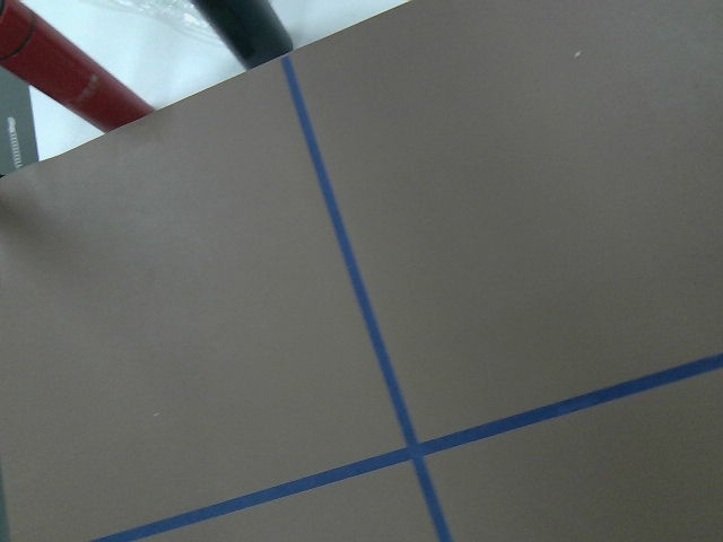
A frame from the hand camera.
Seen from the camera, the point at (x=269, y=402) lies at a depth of 44.9 cm.
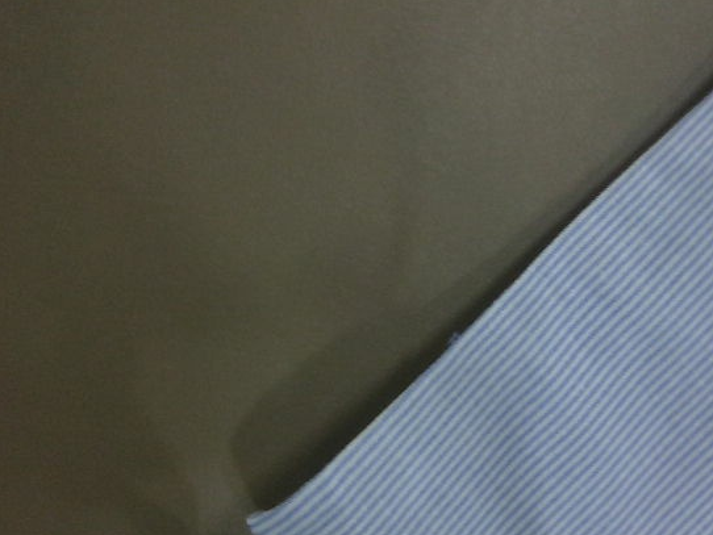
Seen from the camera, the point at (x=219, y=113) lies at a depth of 15.4 cm.
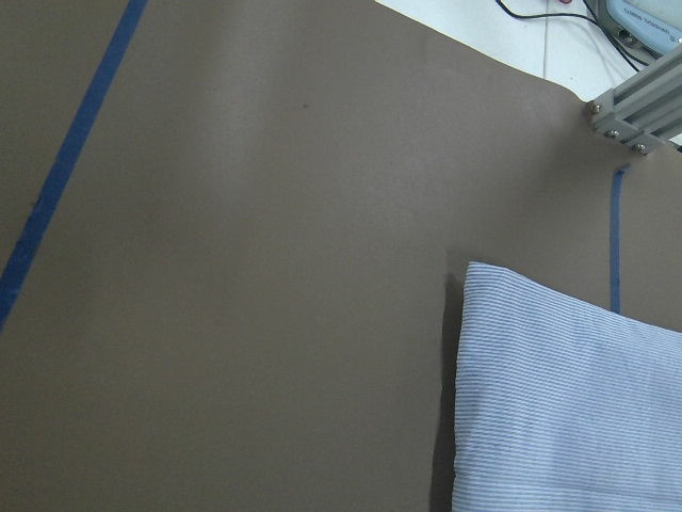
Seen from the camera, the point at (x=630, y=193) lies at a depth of 43.3 cm.
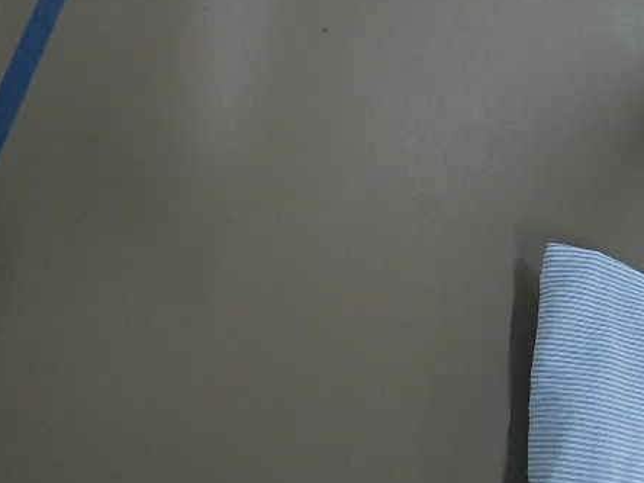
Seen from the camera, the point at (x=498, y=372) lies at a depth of 31.9 cm.
